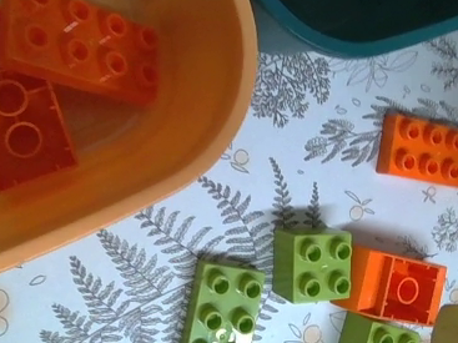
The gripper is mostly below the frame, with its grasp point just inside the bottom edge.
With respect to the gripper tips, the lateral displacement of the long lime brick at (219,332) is 1.3 cm to the right.
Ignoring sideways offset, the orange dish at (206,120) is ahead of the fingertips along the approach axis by 8.8 cm.
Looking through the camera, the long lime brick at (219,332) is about 22.0 cm away.
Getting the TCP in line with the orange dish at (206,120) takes 0.5 cm to the right and 0.8 cm up.
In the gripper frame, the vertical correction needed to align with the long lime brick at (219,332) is 9.8 cm down.
